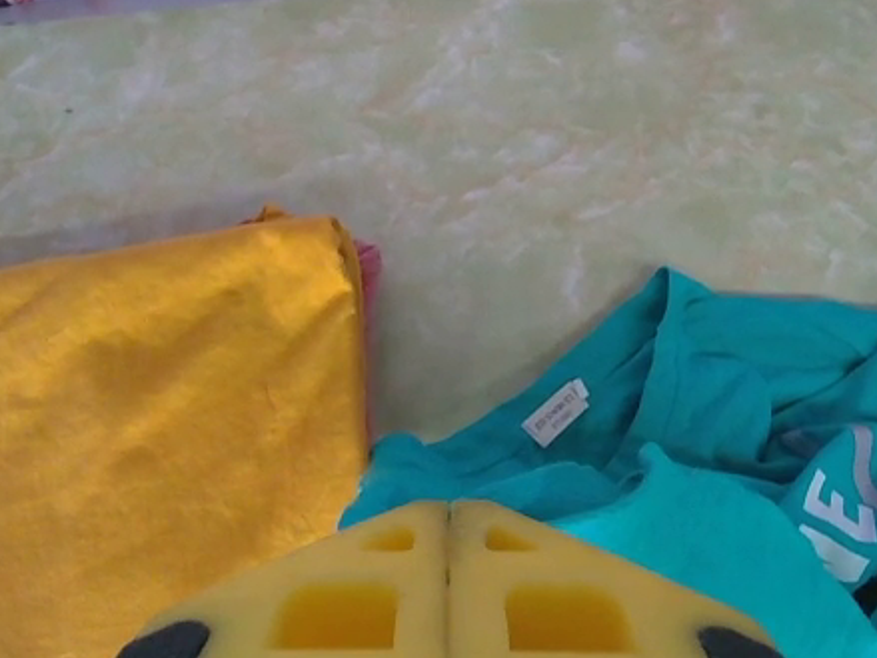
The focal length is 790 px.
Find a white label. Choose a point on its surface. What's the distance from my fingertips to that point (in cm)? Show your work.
Where the fingertips would meet: at (448, 495), depth: about 9.5 cm
White label: at (552, 419), depth: about 39.1 cm
Forward = object depth - fingertip depth = 39.1 - 9.5 = 29.6 cm
Right of the fingertips: about 5.5 cm
Down from the fingertips: about 5.5 cm
Distance = sqrt(forward^2 + right^2 + down^2) = sqrt(29.6^2 + 5.5^2 + 5.5^2) = 30.6 cm
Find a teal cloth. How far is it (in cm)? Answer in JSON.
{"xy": [752, 431], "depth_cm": 37.9}
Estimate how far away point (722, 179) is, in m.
0.471
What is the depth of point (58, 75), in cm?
54.2
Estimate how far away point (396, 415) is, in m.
0.412
